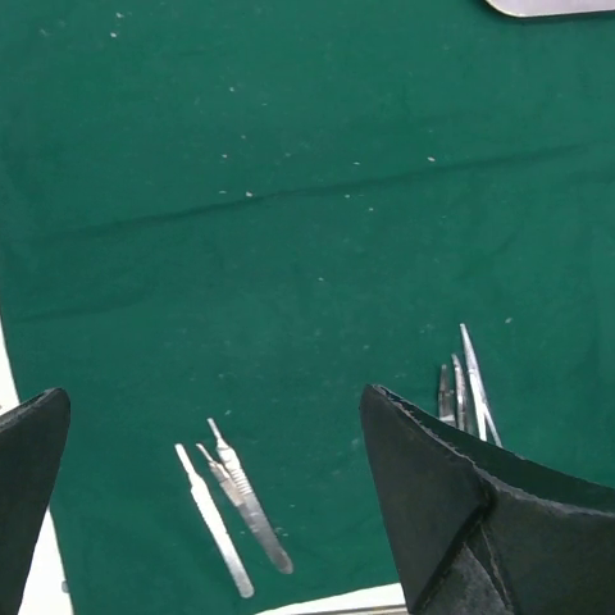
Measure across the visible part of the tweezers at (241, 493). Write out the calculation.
True span ≈ 10.9 cm
Edge pixels: (215, 447), (286, 573)
Span in pixels = √((286 - 215)² + (573 - 447)²) = 145 px
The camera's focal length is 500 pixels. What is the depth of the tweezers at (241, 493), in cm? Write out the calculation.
Depth = focal length × true span / span in pixels = 500 × 10.9 / 145 = 37.6 cm
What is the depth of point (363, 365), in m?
0.36
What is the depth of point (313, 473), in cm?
36.0
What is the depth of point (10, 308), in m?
0.34
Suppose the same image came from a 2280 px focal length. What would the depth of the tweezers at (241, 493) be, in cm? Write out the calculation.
Depth = focal length × true span / span in pixels = 2280 × 10.9 / 145 = 171.4 cm
